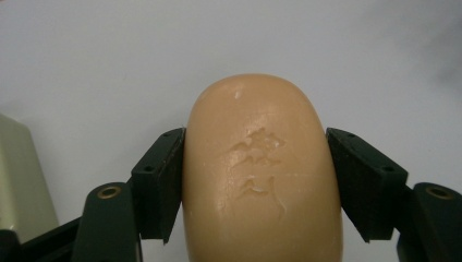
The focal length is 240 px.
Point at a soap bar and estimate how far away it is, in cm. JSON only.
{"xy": [262, 200], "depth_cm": 7.1}
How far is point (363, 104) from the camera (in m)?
0.193
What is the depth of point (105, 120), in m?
0.191
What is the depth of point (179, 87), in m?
0.206
